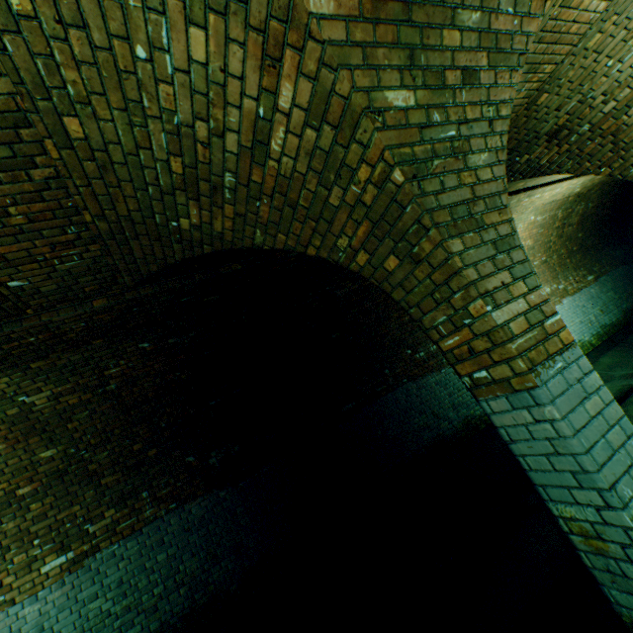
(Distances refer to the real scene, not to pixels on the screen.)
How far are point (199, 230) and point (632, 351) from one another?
1161 centimetres

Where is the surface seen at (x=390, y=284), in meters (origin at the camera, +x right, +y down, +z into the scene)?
(0.53, -0.23, 2.28)

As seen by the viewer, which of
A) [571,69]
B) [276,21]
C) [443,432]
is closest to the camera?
[276,21]

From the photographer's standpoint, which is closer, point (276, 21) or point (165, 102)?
point (276, 21)

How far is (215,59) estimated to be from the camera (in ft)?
5.29

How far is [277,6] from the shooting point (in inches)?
54.3

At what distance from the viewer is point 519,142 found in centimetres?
455

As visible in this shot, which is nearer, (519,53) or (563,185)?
(519,53)

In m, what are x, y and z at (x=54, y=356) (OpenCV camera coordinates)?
(-3.36, 0.52, 4.07)

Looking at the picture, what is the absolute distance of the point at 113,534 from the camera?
15.5 feet

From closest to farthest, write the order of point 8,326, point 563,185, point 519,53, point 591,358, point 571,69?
point 519,53 < point 8,326 < point 571,69 < point 563,185 < point 591,358

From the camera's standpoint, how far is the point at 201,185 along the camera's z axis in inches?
93.0

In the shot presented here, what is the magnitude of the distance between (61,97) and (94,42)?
1.31ft

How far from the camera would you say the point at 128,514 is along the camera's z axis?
4.87 metres

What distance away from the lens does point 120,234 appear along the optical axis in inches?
111

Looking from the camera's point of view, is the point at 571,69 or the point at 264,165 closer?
the point at 264,165

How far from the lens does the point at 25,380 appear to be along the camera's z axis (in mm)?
4078

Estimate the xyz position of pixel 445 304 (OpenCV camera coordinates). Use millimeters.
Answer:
(805, -77, 1975)

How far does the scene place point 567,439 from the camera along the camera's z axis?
1641 mm

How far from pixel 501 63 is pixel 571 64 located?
8.91 feet

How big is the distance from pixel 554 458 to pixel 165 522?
18.0 feet

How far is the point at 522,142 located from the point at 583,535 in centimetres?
488

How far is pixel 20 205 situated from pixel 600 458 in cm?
387
